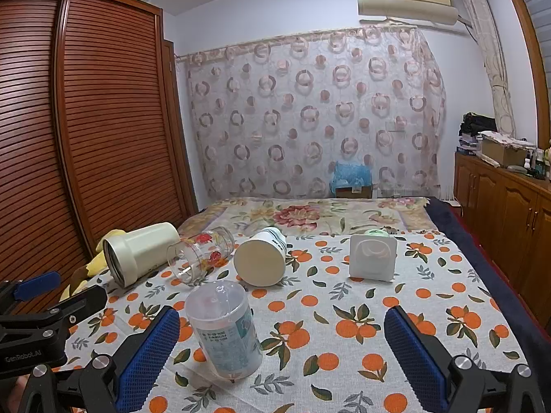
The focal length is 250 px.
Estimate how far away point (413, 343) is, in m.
0.078
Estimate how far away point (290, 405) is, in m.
0.180
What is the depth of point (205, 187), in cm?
244.9
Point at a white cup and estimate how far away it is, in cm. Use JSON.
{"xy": [259, 259], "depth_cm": 33.4}
